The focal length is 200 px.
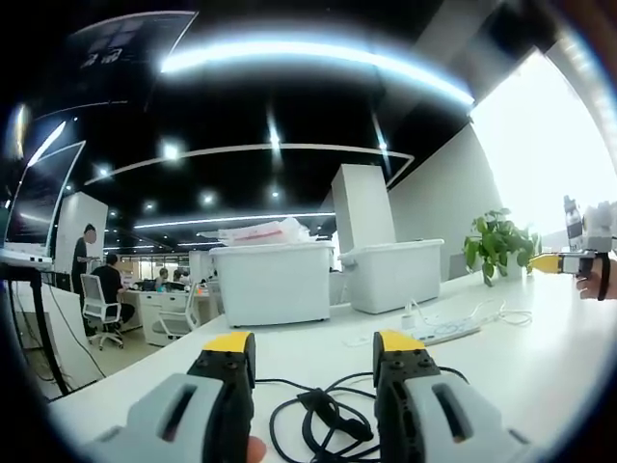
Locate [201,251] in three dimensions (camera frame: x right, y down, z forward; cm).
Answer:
(-379.6, 54.9, 602.1)

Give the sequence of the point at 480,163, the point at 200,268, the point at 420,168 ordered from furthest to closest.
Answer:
the point at 200,268, the point at 420,168, the point at 480,163

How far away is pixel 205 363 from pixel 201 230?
21.092 feet

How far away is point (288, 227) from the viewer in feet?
2.226

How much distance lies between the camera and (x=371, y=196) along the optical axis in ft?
10.171

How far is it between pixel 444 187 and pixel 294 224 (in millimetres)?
3050

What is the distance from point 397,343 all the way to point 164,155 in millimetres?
3517

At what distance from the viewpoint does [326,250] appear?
69.0 centimetres

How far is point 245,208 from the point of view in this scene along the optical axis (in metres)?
5.008

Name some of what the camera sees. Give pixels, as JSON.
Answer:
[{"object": "white desktop", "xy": [540, 338]}, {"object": "loose black data cable", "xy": [323, 417]}]

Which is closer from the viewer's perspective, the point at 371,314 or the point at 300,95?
the point at 371,314

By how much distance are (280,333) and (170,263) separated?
632.6 cm

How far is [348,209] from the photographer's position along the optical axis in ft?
9.884

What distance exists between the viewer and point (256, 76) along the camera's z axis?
1.675 metres

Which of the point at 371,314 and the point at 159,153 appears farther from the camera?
the point at 159,153

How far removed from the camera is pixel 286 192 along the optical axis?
4523 mm

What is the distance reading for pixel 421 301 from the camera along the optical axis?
0.702m

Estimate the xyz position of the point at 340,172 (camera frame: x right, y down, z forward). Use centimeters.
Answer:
(41.4, -103.1, 322.4)
